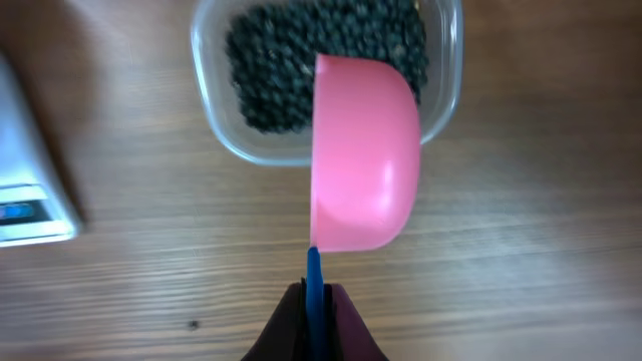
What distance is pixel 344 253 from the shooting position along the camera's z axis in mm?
327

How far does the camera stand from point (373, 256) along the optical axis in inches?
12.97

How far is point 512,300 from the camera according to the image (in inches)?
13.75

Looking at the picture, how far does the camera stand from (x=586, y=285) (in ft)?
1.122

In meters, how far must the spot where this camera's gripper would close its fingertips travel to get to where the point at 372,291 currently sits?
0.270

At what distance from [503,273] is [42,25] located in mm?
473

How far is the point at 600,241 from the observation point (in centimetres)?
32.3

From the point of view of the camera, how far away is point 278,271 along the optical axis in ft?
1.104

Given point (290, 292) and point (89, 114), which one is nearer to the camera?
point (290, 292)

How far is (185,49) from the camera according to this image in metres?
0.262

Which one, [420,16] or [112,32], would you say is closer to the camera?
[420,16]

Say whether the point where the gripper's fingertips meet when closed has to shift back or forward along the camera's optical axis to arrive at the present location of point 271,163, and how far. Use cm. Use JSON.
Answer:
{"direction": "forward", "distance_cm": 12.5}

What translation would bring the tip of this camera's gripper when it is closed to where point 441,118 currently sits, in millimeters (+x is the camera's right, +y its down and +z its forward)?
(80, -74, 113)

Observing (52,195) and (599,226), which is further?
(599,226)

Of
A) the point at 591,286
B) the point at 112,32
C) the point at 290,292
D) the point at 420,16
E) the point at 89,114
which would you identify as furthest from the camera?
the point at 591,286

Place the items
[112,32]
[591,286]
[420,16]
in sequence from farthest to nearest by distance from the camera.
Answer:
[591,286]
[112,32]
[420,16]

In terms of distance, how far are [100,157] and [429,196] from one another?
0.305 metres

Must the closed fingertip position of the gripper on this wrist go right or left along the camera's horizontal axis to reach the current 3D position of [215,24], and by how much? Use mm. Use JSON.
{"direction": "left", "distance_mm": 62}

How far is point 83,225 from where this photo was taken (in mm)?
318

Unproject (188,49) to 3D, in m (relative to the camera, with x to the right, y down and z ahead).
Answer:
(-0.105, -0.105, 0.262)

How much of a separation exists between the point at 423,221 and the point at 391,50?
0.553 feet

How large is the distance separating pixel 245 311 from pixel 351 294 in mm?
118

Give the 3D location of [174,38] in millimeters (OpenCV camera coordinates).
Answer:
(-115, -113, 259)

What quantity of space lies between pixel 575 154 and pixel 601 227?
8.7 cm

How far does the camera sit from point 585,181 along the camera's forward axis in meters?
0.300

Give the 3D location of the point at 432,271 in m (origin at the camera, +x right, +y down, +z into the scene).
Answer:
(0.119, 0.095, 0.336)

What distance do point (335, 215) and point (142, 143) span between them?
0.249 meters
